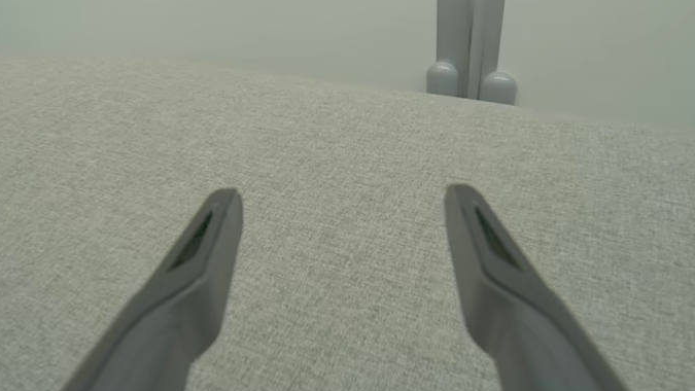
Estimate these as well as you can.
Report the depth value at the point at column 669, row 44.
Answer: 49.0 centimetres
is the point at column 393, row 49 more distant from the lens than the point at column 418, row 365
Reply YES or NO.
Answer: YES
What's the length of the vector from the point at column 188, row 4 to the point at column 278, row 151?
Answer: 55.2 centimetres
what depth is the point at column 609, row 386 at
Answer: 6.9 centimetres
